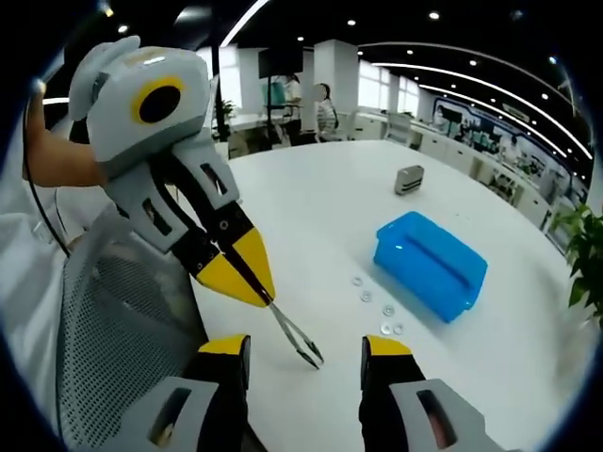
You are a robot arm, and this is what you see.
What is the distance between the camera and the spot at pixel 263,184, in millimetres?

490 millimetres

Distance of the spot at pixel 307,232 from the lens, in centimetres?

34.2 centimetres

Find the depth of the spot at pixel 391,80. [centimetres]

422.6 centimetres

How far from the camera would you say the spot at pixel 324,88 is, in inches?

63.6 inches

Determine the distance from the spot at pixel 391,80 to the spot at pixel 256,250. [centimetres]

701.8 centimetres

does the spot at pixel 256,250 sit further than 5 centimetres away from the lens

yes

